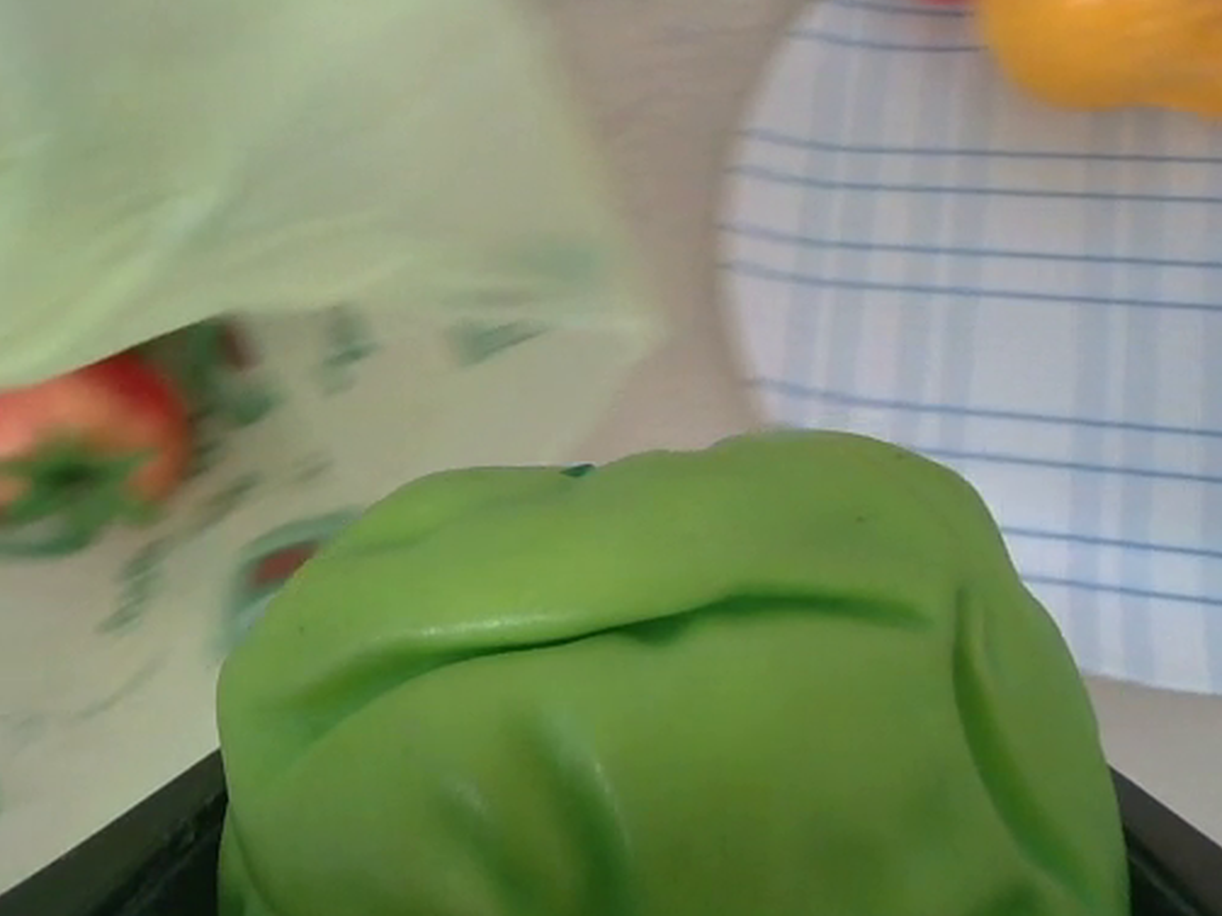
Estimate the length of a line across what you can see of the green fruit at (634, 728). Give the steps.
Physical size ~ 7.0 cm
Opposite edges: (219, 728), (1096, 728)
Apparent size = 1096 - 219 = 877 px
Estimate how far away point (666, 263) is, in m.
0.301
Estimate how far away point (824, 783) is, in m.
0.066
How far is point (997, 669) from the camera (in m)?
0.075
